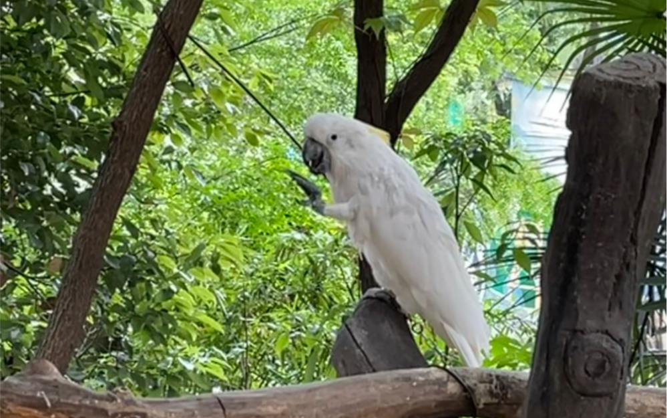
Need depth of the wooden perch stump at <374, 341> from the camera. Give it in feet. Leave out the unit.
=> 6.2
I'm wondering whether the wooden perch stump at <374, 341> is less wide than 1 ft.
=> yes
